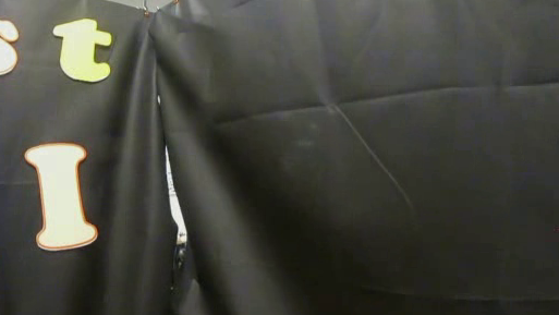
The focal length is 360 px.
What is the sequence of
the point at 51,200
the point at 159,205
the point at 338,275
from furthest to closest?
the point at 159,205, the point at 51,200, the point at 338,275

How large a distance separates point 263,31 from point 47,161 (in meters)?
0.647

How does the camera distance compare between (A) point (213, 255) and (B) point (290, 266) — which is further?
(A) point (213, 255)

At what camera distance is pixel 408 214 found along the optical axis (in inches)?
21.68

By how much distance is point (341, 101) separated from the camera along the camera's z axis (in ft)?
2.129

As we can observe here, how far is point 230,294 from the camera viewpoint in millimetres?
733

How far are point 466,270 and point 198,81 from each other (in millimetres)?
796

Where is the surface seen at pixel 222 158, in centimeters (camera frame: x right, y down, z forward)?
(-13.6, 0.3, 83.0)

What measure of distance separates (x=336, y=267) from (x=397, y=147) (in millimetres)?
268

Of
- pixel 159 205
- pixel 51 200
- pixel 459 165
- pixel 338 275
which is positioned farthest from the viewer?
pixel 159 205

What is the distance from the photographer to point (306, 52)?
705mm

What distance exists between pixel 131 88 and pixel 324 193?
0.717 meters

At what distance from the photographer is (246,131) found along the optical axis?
0.776 meters

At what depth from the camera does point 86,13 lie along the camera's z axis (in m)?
0.918

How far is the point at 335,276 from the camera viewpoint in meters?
0.614

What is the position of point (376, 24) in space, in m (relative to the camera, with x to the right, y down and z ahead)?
(0.202, -0.291, 0.612)

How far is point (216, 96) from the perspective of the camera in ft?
2.786

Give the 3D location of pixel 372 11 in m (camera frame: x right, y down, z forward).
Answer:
(0.201, -0.326, 0.617)

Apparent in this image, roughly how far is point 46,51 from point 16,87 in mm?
166

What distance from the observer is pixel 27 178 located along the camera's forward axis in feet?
2.178

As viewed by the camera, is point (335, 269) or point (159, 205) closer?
point (335, 269)

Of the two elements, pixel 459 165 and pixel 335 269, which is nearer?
pixel 459 165

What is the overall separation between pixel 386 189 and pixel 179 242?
0.636 meters
